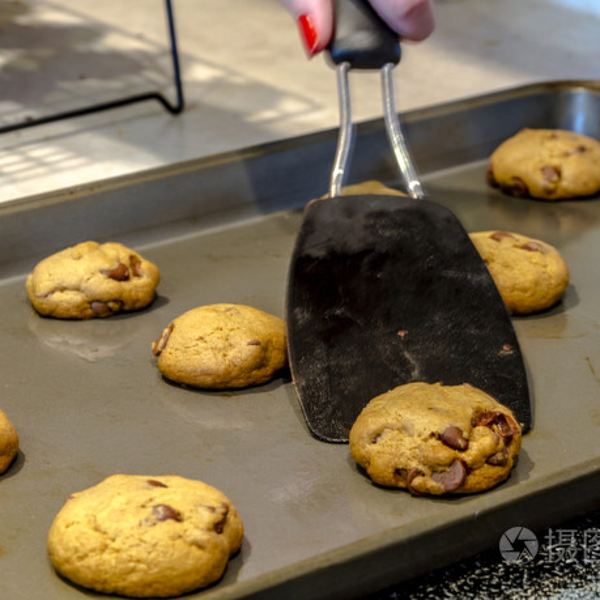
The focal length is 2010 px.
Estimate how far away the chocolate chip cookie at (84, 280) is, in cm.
81.1
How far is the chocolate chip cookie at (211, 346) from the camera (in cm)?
76.8
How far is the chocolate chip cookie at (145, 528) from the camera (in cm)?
66.0
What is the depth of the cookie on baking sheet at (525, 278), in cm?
81.1
